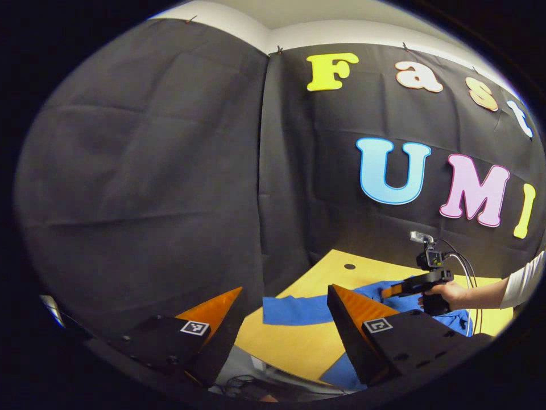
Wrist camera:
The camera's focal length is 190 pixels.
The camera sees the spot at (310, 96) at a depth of 764 millimetres.
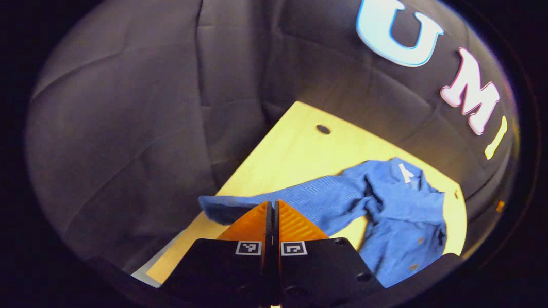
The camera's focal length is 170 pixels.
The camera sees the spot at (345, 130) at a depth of 535 millimetres.
